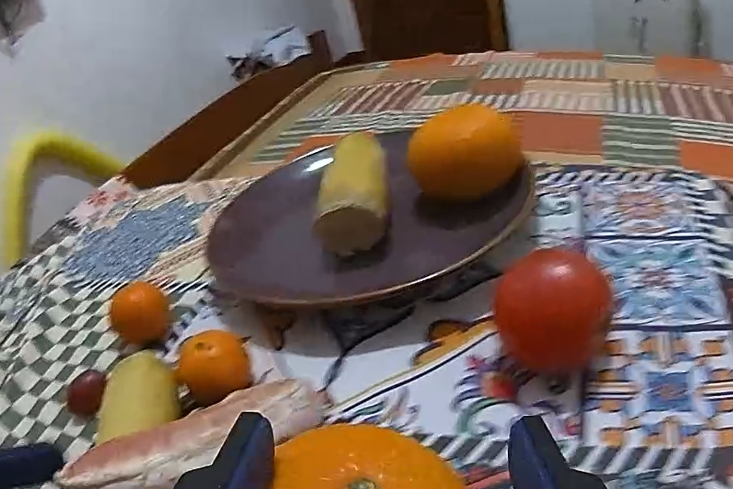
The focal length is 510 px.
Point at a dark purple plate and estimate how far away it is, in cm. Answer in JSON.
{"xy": [265, 254], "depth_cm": 28.8}
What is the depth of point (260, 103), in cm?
114.3
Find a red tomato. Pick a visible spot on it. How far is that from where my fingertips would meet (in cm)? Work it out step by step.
Where the fingertips would meet: pixel (394, 445), depth ≈ 12.9 cm
Red tomato: pixel (553, 302), depth ≈ 17.2 cm
Forward = object depth - fingertip depth = 17.2 - 12.9 = 4.3 cm
Right of the fingertips ≈ 5.6 cm
Down from the fingertips ≈ -3.7 cm
Straight-line distance = sqrt(forward^2 + right^2 + down^2) = sqrt(4.3^2 + 5.6^2 + (-3.7)^2) = 8.0 cm
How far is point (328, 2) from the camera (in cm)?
253.8
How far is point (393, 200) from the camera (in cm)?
31.2
